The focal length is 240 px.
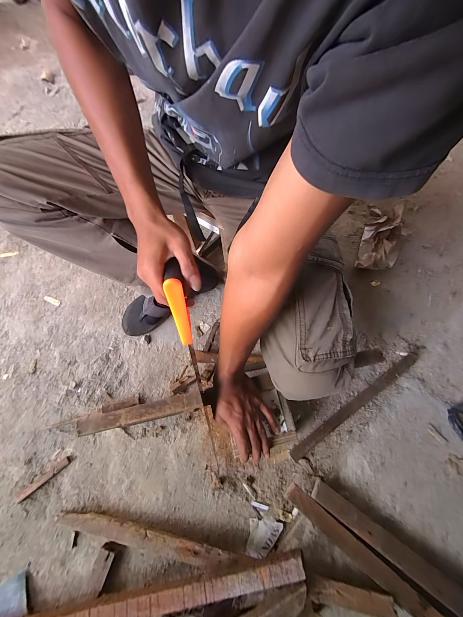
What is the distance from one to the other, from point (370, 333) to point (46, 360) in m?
0.853

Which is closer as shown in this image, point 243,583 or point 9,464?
point 243,583

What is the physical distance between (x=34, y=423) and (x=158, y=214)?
1.893 feet

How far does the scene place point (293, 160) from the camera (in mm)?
172

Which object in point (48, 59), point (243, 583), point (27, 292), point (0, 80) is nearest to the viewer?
point (243, 583)

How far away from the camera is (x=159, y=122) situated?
431 mm

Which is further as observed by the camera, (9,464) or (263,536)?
(9,464)

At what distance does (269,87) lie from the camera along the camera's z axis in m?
0.170

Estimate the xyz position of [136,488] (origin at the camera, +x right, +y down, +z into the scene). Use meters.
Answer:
(-0.195, 0.368, 0.498)

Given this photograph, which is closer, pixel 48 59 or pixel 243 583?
pixel 243 583

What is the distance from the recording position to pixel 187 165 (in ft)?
1.359

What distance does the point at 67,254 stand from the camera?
19.23 inches

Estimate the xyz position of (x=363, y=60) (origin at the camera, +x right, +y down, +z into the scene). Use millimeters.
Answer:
(62, -116, 115)

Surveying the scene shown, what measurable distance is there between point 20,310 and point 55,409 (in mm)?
331

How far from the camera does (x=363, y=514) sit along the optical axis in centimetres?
42.5

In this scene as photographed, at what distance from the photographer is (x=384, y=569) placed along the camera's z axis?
0.390 meters

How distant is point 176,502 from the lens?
0.485 metres

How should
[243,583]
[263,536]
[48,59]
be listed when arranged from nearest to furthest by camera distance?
[243,583] < [263,536] < [48,59]

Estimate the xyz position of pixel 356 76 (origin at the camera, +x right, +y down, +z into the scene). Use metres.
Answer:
(0.062, -0.114, 0.120)

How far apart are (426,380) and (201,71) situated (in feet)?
2.261

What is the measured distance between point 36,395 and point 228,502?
0.511 metres

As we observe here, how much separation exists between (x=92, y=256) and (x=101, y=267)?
0.027 m

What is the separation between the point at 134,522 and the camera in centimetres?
45.8
